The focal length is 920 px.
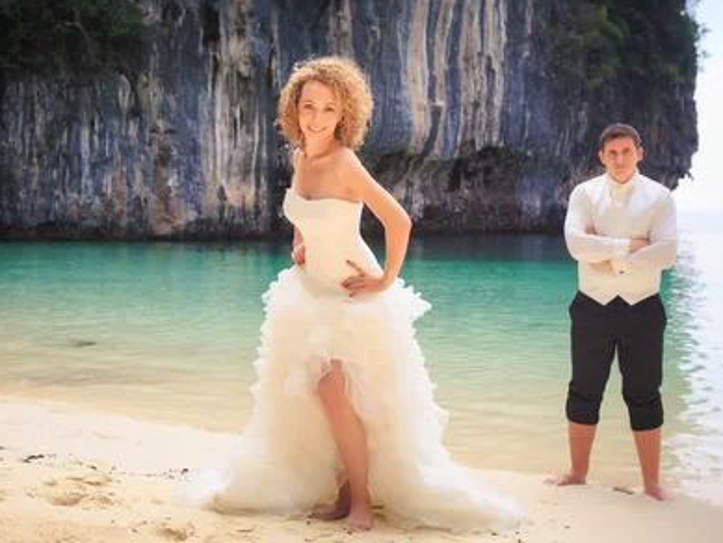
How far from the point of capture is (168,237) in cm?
2614

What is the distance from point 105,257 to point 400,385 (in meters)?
17.1

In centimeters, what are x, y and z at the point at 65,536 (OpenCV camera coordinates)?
(-82, 73, 258)

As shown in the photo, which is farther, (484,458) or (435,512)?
(484,458)

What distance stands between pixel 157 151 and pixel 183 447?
2217 cm

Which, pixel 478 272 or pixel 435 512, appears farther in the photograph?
pixel 478 272

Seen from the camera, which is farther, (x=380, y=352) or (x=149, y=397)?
(x=149, y=397)

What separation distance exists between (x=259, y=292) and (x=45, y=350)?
4952 mm

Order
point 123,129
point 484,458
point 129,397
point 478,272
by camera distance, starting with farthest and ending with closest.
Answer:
1. point 123,129
2. point 478,272
3. point 129,397
4. point 484,458

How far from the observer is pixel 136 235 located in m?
25.9

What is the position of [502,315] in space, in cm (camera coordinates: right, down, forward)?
(162, 50, 1068)

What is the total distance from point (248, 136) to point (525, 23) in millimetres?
10941

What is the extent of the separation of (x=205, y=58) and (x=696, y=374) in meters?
20.9

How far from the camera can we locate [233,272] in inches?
626

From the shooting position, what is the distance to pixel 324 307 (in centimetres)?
306

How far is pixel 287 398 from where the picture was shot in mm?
3168

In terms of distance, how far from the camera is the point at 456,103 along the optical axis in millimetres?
29438

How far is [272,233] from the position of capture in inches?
1088

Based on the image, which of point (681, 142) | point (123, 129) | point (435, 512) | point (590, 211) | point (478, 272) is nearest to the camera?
point (435, 512)

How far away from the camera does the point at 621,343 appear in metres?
3.67

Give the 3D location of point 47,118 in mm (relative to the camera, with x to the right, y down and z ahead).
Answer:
(-8630, -4211, 24988)

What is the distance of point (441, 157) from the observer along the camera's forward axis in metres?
30.1

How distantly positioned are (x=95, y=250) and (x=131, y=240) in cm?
396
